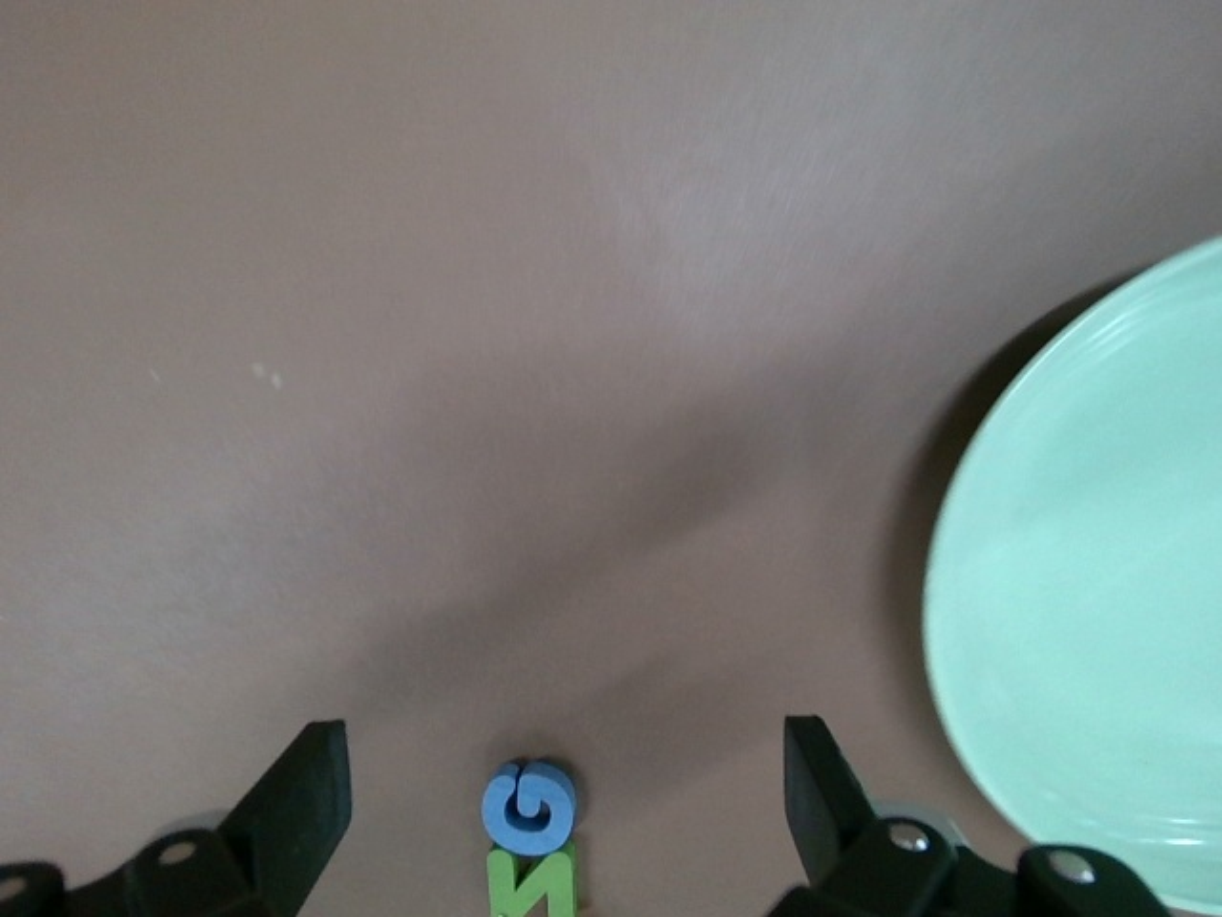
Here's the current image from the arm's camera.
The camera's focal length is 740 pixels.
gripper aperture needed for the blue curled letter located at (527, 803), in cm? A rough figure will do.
3 centimetres.
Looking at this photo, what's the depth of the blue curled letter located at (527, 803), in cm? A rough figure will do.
25 centimetres.
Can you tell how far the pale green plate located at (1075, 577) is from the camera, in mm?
220 millimetres.
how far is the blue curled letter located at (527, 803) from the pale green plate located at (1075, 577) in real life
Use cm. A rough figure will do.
19 centimetres.
